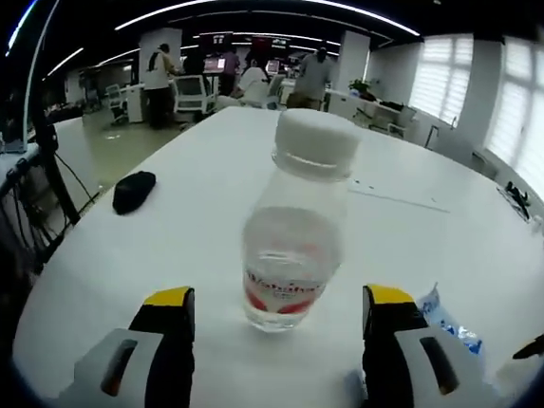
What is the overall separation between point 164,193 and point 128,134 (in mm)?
3290

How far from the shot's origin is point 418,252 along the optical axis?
249 mm

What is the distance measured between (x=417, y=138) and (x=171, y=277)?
3357 millimetres

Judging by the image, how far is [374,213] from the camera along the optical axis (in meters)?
0.32

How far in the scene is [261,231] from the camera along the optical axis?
0.08 m

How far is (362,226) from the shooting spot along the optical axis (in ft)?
0.95

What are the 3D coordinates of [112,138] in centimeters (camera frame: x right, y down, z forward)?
(-268.1, -108.1, 243.2)

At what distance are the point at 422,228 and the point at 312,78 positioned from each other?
2.54m

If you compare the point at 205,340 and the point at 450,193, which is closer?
the point at 205,340

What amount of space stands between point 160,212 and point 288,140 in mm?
271

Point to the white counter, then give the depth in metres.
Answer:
(424, 250), 0.254 metres

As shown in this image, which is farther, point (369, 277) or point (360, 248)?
point (360, 248)

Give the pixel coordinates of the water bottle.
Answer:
(293,231)

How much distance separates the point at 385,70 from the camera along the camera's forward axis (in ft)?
12.84

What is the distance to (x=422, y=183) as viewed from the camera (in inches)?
17.61

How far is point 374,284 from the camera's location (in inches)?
8.21

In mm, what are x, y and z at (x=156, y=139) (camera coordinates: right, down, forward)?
(-1612, -890, 2347)

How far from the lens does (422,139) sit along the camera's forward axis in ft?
7.68

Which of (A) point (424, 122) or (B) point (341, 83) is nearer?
(A) point (424, 122)
